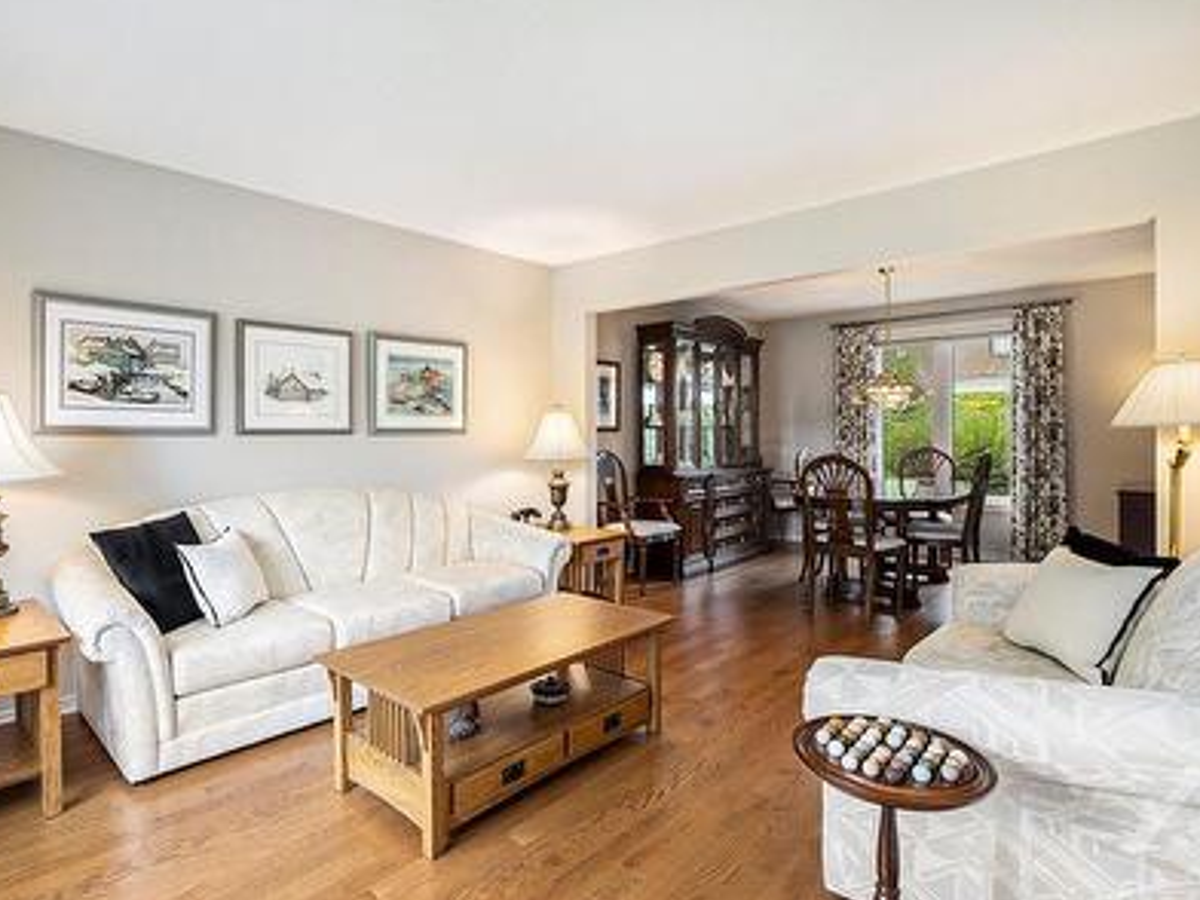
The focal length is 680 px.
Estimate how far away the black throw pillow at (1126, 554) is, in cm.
233.4
